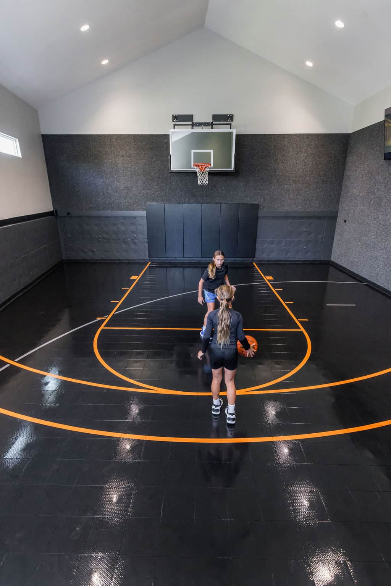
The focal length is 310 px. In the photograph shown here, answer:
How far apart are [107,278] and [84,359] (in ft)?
15.9

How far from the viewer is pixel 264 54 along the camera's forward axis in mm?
9406

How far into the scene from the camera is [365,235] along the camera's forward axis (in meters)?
9.09

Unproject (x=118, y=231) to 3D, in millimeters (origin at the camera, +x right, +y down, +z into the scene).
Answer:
(-2803, -2264, 11219)

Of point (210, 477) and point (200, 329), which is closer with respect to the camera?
point (210, 477)

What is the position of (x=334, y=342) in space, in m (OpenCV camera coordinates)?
(2.50, 0.89, 5.51)

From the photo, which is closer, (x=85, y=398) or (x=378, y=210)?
(x=85, y=398)

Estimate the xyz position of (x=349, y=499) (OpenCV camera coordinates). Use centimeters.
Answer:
(138, 184, 274)

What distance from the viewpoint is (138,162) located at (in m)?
10.5

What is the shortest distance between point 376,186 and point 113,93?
854 cm

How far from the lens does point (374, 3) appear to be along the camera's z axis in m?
5.51

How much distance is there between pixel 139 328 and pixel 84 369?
1.54 meters

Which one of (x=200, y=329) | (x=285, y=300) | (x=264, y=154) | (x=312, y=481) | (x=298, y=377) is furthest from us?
(x=264, y=154)

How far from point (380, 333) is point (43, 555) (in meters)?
6.04

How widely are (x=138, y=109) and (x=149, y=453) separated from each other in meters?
10.4

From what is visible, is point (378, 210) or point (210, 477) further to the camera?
point (378, 210)

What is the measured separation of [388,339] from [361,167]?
618cm

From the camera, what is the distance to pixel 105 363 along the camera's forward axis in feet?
15.9

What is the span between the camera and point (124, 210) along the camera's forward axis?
11.0m

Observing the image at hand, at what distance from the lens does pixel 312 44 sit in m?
7.67

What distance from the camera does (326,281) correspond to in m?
9.28

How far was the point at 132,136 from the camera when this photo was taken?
1027cm

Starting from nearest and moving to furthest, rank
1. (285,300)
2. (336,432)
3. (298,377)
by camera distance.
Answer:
(336,432), (298,377), (285,300)
